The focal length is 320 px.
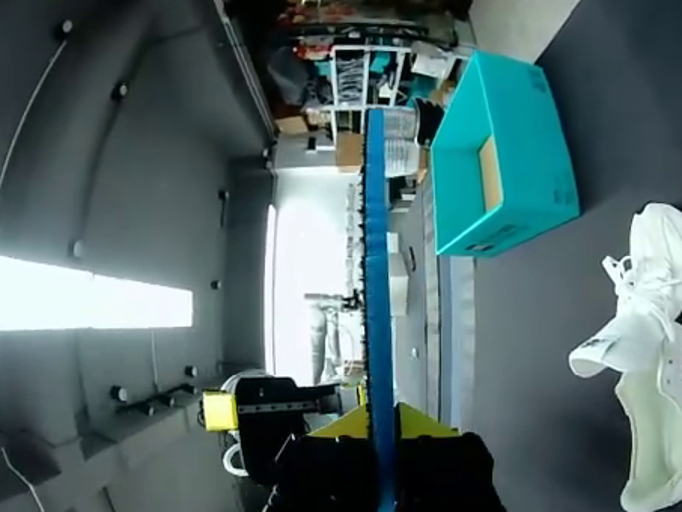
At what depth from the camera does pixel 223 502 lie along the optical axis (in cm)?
364.4

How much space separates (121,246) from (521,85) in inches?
132.33

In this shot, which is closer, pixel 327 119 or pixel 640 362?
pixel 640 362

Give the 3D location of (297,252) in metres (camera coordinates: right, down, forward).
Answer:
(-0.690, -0.065, 4.966)

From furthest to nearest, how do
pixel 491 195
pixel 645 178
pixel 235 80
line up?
pixel 235 80 → pixel 491 195 → pixel 645 178

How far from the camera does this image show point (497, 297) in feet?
2.206

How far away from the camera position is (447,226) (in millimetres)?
737

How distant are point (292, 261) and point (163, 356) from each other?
2465 millimetres

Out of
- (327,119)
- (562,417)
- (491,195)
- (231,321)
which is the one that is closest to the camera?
(562,417)

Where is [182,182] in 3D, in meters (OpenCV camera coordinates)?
(-2.110, -0.994, 3.756)

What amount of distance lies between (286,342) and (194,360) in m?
1.500

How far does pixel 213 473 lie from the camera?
3613mm

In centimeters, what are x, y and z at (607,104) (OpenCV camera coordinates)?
(34.2, -22.1, 27.5)

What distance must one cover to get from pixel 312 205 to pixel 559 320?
4764 millimetres

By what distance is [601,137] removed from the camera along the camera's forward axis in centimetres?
30.1

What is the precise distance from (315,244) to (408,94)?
260.3 cm

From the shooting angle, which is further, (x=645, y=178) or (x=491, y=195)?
(x=491, y=195)

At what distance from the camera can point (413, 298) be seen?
179.8 cm

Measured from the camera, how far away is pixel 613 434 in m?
0.241

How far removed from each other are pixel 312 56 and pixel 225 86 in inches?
47.89

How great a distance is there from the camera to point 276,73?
2.839m

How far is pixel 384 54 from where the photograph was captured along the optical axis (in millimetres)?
2870

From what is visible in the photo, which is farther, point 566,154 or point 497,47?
point 497,47
